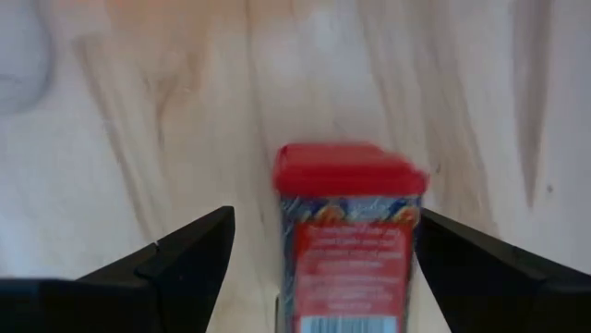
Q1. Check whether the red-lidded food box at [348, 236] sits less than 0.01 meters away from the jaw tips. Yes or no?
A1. no

